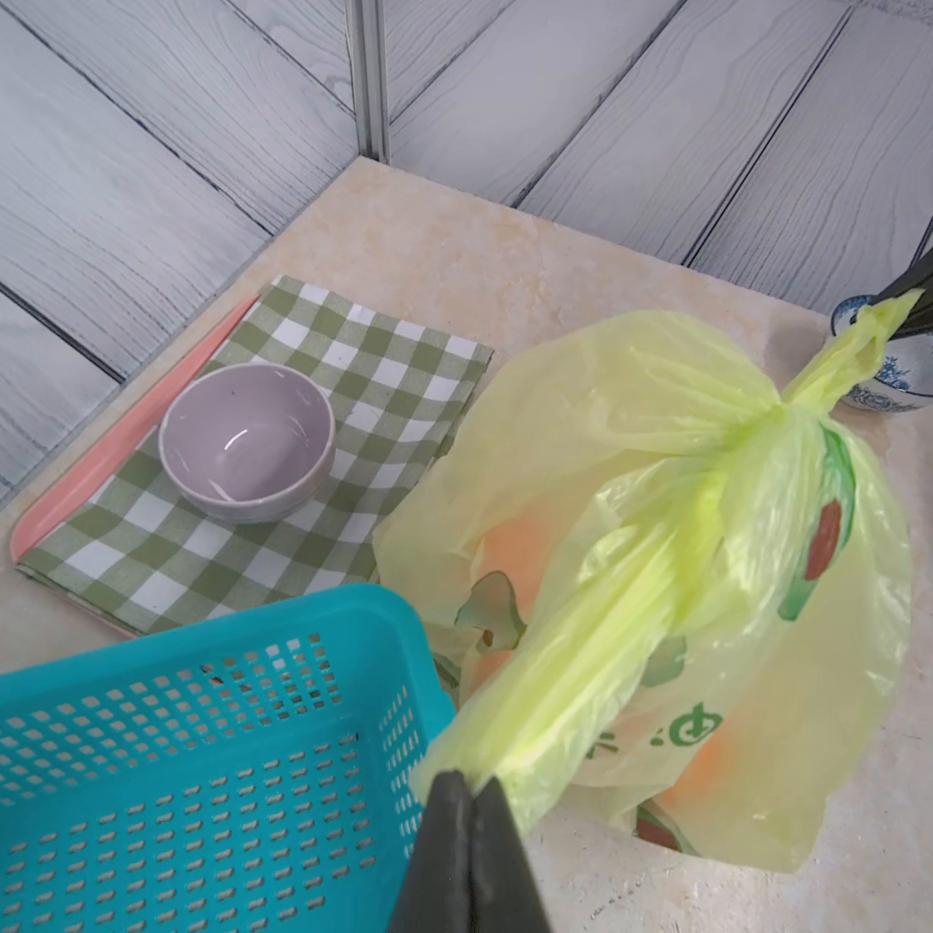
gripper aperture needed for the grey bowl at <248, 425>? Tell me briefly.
Measured across, the grey bowl at <248, 425> comes to 11.5 centimeters.
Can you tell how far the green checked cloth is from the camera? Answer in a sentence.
The estimated depth of the green checked cloth from the camera is 35.3 centimeters.
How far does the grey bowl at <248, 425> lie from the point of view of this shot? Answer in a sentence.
From the lens, the grey bowl at <248, 425> is about 39.1 centimeters away.
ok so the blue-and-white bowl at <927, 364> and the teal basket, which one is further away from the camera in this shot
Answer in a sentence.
As for the blue-and-white bowl at <927, 364> and the teal basket, the farther away is the blue-and-white bowl.
